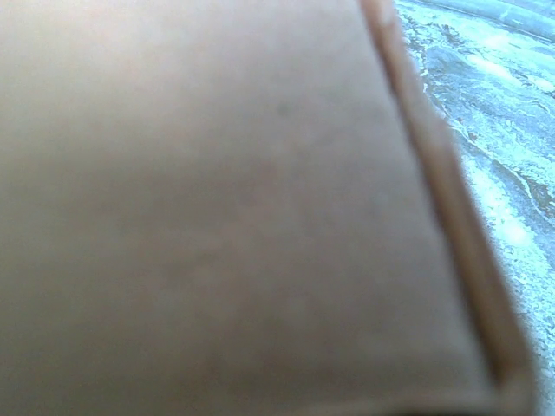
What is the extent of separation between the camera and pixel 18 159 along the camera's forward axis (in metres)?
0.13

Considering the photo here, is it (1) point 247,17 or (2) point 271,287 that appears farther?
(1) point 247,17

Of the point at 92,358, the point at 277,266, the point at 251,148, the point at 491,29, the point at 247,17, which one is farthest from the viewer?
the point at 491,29

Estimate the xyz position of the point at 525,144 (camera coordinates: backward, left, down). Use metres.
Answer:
(-0.176, -0.130, -0.034)

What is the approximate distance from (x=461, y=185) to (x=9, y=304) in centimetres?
17.6

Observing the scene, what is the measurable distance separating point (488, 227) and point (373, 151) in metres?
0.06

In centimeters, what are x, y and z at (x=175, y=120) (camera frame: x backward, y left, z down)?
(-15.6, 4.8, -4.0)

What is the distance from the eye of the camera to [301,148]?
15.4 cm

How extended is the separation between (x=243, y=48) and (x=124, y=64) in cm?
6.7

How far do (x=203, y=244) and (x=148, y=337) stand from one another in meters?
0.03

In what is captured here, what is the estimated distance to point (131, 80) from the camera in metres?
0.17

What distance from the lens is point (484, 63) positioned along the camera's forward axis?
222 millimetres

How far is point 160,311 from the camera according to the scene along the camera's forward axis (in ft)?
0.34

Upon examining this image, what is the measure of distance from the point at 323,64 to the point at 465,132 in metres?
0.09

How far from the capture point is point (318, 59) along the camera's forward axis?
20.0cm

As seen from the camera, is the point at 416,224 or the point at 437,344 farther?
the point at 416,224

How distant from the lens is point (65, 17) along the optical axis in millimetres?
191

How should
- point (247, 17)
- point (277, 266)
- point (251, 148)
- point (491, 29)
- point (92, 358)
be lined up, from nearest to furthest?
point (92, 358), point (277, 266), point (251, 148), point (247, 17), point (491, 29)

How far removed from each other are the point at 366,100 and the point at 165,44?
0.12m

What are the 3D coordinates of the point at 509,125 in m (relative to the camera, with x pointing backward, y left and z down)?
(-0.185, -0.127, -0.046)

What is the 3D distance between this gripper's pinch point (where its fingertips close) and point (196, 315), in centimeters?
2.9

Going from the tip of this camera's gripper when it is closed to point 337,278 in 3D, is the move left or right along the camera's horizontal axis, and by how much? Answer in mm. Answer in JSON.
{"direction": "right", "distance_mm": 19}

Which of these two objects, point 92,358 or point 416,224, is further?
point 416,224

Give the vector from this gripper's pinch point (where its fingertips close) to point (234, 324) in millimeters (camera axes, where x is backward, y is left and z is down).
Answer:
(-11, 15, 0)

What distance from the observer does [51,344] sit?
95 millimetres

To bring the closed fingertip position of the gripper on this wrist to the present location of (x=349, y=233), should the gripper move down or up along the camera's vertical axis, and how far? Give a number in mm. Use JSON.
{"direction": "up", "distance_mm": 26}

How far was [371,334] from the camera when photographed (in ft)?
0.35
